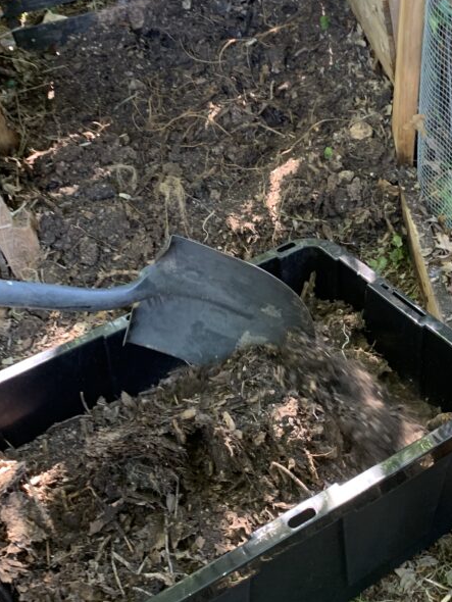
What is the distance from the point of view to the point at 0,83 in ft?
10.8

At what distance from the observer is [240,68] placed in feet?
10.6

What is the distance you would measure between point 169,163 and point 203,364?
3.56 feet

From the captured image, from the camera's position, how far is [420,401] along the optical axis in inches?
87.6

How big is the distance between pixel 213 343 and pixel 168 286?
237 millimetres

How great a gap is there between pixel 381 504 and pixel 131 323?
34.0 inches

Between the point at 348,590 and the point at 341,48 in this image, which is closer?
the point at 348,590

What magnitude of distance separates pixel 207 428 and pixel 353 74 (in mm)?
1740

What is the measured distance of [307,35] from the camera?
3.24 meters

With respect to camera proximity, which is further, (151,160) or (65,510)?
(151,160)

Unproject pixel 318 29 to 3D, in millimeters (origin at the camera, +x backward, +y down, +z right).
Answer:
(-3239, -1252, 427)

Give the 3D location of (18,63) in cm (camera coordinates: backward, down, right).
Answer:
(-335, -111, -97)

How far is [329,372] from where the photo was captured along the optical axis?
2.13 meters

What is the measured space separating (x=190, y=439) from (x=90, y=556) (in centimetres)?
38

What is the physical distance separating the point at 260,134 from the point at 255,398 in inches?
54.6

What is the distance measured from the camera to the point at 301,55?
3.19m

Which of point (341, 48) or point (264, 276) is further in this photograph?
point (341, 48)

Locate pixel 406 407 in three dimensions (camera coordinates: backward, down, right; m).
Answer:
(-2.16, 0.31, 0.53)

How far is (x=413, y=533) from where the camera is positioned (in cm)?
198

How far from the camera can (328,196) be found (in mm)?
2798

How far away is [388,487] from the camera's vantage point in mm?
1713
